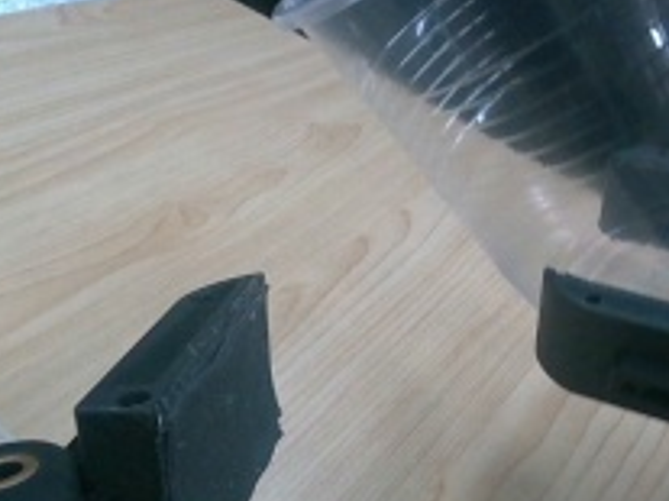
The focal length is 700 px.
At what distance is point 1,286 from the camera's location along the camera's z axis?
0.861 feet

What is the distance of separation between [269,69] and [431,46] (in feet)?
1.10

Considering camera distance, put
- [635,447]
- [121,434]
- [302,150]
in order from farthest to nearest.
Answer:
[302,150], [635,447], [121,434]

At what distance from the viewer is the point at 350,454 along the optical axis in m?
0.23

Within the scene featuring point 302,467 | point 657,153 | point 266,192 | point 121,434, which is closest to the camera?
point 121,434

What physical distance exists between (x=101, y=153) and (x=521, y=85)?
0.860 feet

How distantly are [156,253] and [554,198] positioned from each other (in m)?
0.20

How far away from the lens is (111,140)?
0.34 m

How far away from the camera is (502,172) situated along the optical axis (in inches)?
4.65

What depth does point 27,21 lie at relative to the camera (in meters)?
0.42

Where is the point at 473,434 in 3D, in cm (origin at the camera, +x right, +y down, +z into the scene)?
(4.9, 6.5, 24.1)

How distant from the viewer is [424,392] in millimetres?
253

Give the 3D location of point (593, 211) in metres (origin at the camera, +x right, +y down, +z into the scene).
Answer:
(0.046, -0.007, 0.120)

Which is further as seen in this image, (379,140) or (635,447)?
(379,140)

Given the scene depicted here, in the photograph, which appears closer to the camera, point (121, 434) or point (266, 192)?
point (121, 434)

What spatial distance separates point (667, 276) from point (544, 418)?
13.9 cm

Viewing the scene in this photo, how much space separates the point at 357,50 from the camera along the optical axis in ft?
0.36

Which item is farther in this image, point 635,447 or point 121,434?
point 635,447

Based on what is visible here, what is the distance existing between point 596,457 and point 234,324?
0.20 m

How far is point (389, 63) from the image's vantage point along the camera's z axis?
0.11 m

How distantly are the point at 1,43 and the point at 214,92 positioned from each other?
0.11 m

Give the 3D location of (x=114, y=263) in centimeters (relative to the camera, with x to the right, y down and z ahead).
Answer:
(-8.2, 0.6, 28.0)

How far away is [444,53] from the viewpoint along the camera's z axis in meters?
0.11
